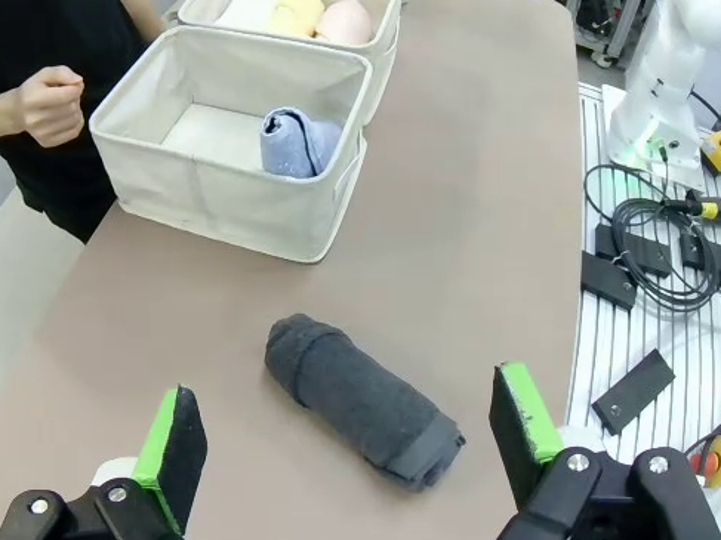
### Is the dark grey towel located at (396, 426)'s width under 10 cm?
Yes.

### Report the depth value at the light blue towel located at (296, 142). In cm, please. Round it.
54 cm.

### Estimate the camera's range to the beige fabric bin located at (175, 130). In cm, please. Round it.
74 cm.

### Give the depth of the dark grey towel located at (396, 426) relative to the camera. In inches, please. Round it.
17 in.

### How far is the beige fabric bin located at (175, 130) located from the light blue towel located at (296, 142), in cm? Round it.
26 cm.

